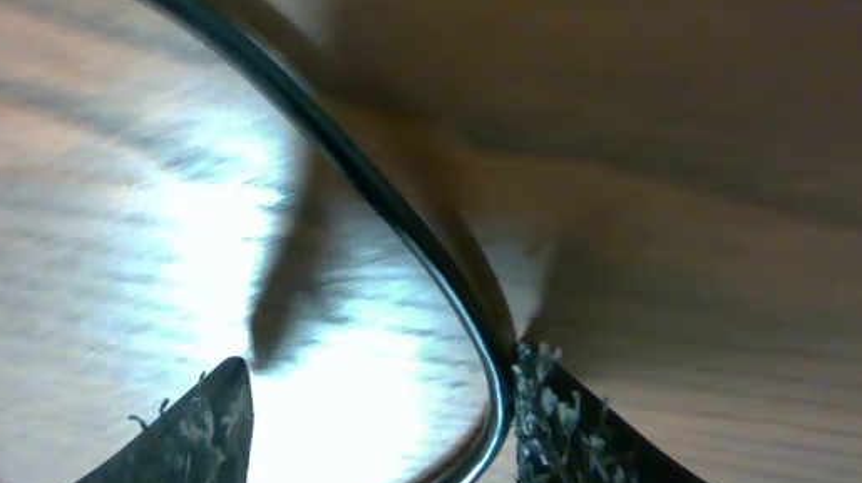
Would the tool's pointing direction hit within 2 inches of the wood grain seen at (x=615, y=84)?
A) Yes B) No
B)
